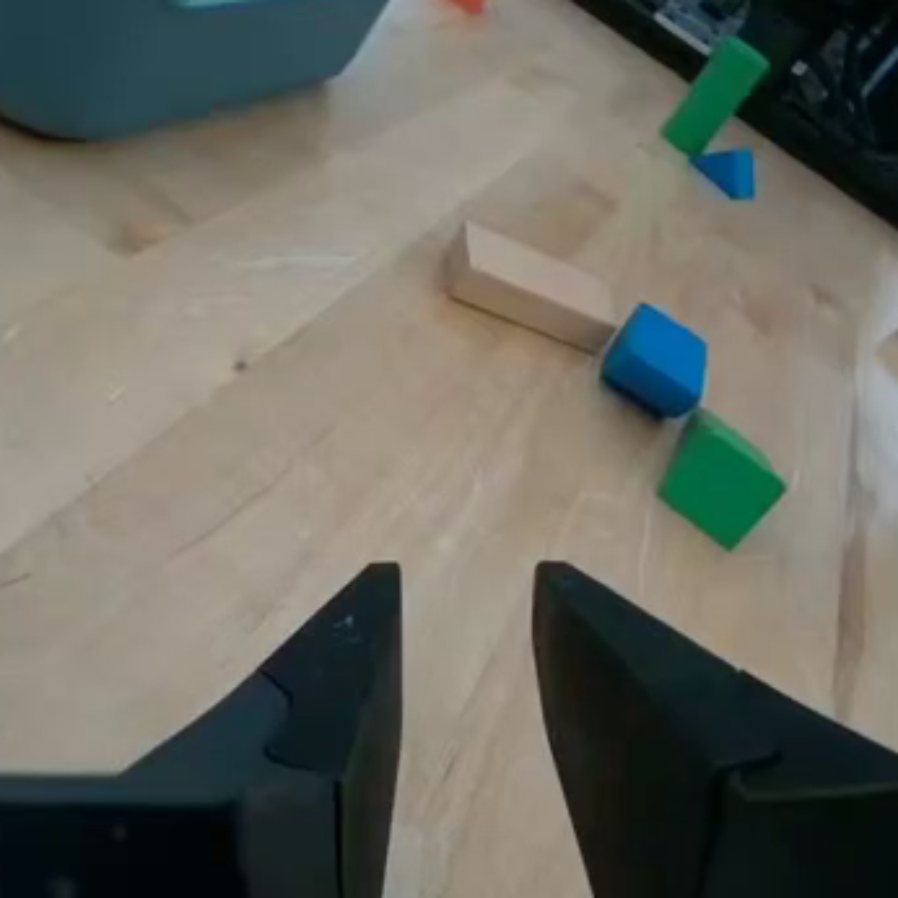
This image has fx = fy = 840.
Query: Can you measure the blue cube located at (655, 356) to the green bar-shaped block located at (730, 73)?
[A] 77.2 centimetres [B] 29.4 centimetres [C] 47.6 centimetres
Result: B
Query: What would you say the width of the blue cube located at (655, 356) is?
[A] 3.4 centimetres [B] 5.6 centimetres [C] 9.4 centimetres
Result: A
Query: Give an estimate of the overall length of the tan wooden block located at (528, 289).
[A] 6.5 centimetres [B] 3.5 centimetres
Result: A
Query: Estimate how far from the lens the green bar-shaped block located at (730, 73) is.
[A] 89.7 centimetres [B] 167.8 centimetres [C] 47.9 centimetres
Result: C
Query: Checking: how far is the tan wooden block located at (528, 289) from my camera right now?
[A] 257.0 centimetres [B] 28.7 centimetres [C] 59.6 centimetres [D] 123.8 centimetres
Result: B
